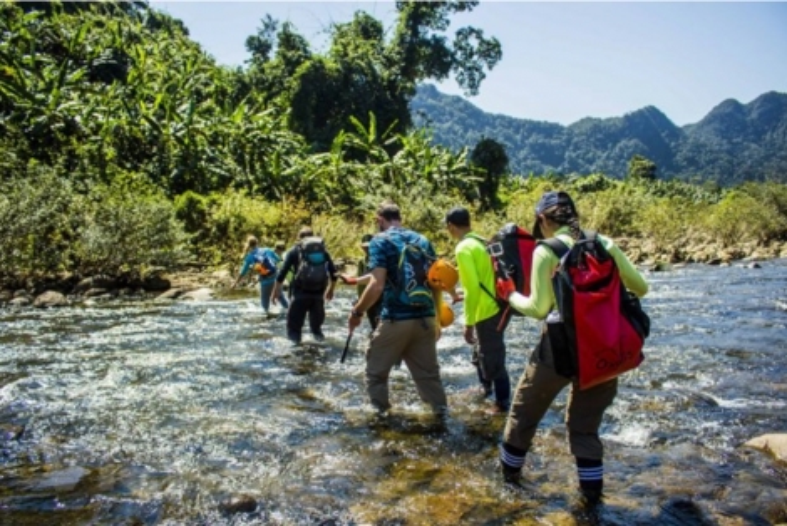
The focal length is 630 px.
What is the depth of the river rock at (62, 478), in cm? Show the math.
Opposite edges: (34, 486), (89, 473)
Physical span ≈ 38.1 cm
Span in the image = sqrt((89 - 34)^2 + (486 - 473)^2) = 57 px
Distance = focal length * physical span / span in the image = 630 * 38.1 / 57 = 421.1 cm
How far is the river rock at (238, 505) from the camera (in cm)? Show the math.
Opposite edges: (219, 505), (257, 502)
Physical span ≈ 23.7 cm
Span in the image = sqrt((257 - 219)^2 + (505 - 502)^2) = 38 px
Distance = focal length * physical span / span in the image = 630 * 23.7 / 38 = 392.9 cm
